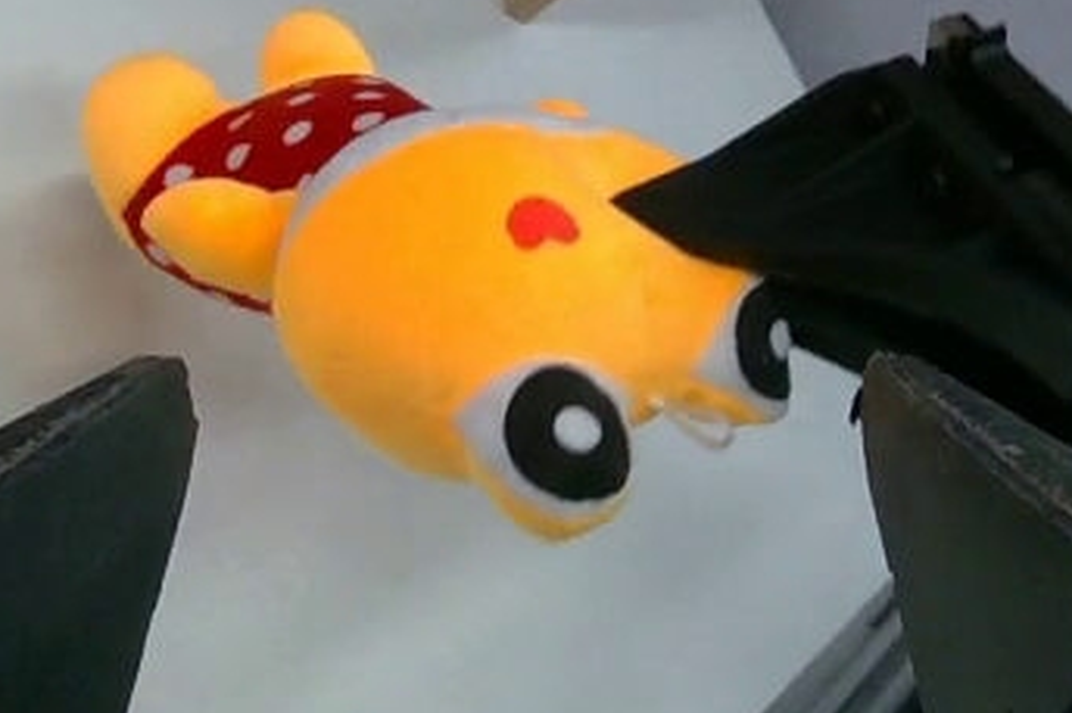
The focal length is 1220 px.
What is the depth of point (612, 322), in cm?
26.1
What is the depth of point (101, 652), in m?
0.119
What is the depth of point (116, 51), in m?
0.441
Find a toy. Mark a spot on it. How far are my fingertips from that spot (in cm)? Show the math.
Where the fingertips would meet: pixel (524, 375), depth ≈ 14.9 cm
Toy: pixel (456, 284), depth ≈ 25.7 cm
Ahead = object depth - fingertip depth = 25.7 - 14.9 = 10.8 cm
Right of the fingertips ≈ -1.9 cm
Down from the fingertips ≈ -0.7 cm
Distance = √(ahead² + right² + down²) = √(10.8² + (-1.9)² + (-0.7)²) = 11.0 cm
